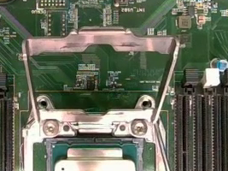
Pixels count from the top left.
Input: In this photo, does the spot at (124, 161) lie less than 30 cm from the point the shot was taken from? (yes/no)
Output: Yes
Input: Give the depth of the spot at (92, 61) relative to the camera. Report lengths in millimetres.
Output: 184 mm
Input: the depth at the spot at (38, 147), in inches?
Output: 7.1 in
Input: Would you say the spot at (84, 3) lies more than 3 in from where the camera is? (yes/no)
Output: Yes
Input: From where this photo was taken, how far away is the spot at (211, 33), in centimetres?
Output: 19.0 cm
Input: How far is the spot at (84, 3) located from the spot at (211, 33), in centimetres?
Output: 7.1 cm
